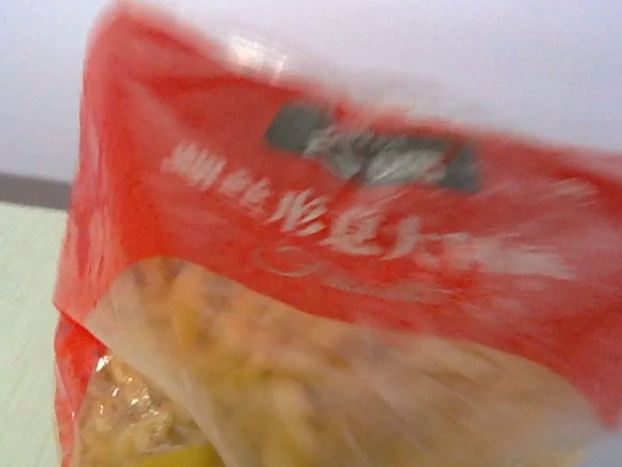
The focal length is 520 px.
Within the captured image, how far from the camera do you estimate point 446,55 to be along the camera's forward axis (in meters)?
0.316

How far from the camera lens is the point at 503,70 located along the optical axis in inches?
12.50

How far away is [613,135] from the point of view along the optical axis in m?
0.334

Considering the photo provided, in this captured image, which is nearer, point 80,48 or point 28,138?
point 80,48

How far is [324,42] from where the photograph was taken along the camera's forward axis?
31.7 centimetres

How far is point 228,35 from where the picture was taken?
0.320 meters

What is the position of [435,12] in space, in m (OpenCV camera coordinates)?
(0.069, -0.124, 0.304)

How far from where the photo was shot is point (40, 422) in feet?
0.550

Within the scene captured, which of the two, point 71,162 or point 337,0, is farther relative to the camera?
point 71,162

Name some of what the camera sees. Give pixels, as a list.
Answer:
- red bag (351,264)

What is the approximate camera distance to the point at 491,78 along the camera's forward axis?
32.1cm

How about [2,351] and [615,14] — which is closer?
[2,351]

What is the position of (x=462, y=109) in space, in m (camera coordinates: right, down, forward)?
(0.093, -0.077, 0.335)

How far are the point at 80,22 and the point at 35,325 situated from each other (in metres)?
0.211

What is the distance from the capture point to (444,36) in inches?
12.21

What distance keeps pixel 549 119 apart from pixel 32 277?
0.303 m

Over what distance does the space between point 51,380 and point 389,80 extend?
0.252 meters

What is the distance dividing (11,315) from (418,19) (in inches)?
10.26
